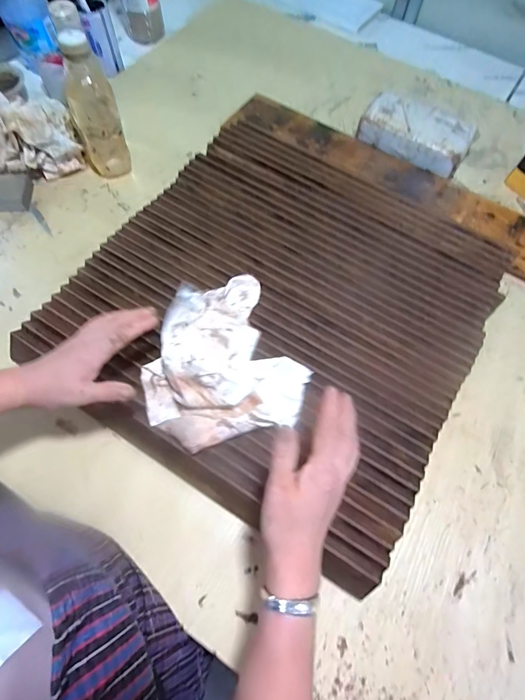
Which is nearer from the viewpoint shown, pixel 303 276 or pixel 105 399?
pixel 105 399

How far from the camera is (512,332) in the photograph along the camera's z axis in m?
0.58

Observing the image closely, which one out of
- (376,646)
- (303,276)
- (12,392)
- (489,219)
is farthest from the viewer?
(489,219)

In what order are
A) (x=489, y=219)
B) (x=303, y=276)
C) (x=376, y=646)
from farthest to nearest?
1. (x=489, y=219)
2. (x=303, y=276)
3. (x=376, y=646)

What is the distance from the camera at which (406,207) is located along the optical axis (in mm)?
631

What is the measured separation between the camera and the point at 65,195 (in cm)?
66.4

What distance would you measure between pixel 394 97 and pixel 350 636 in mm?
900

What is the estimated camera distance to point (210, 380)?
44.3cm

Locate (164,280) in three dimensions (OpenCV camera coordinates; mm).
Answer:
(-151, -108, 549)

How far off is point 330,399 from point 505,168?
0.73 m

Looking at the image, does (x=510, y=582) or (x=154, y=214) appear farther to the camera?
(x=154, y=214)

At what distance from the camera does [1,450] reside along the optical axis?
1.567 feet

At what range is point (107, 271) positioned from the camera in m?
0.55

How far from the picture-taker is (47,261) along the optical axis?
59.6 centimetres

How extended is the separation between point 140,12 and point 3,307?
0.80 metres

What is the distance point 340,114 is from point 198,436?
75.1cm

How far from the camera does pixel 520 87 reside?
0.86 m

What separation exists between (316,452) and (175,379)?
20.1 cm

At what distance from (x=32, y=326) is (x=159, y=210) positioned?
0.893 feet

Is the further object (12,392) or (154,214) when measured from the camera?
(154,214)

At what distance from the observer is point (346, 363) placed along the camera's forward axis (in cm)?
50.2

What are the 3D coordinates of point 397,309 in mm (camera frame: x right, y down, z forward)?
(203, -61, 539)

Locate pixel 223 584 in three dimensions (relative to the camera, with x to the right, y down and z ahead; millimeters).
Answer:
(-46, 280, 426)
